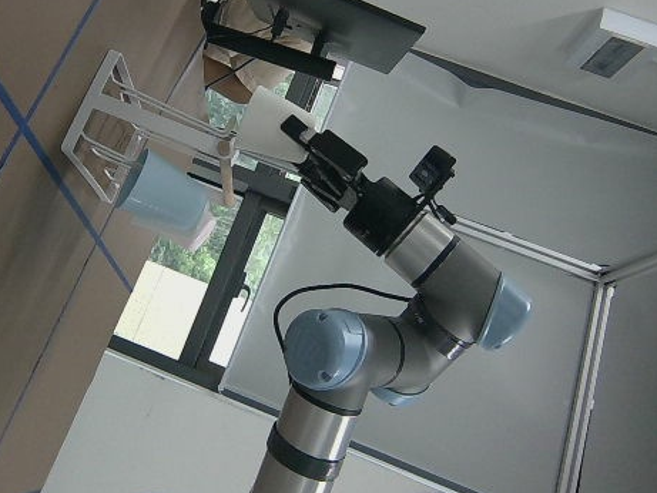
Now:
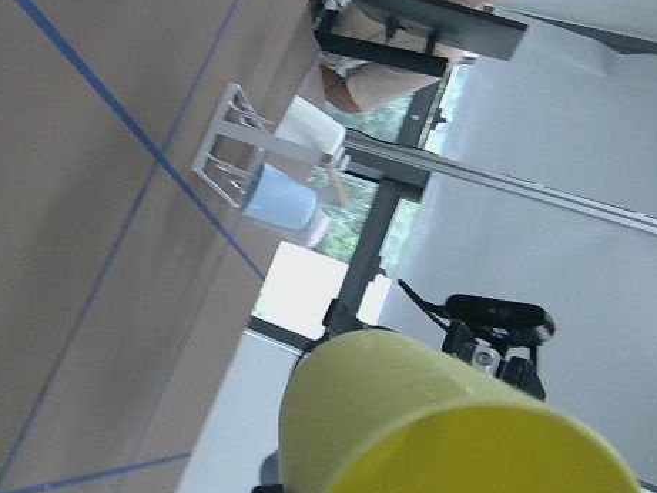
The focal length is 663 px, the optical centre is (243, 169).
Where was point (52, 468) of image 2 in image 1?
out of view
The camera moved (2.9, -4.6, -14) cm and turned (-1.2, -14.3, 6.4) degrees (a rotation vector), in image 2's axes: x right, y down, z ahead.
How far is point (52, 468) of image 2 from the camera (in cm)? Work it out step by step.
In image 1: out of view, so can't triangulate
Depth by eye ~ 64.1 cm
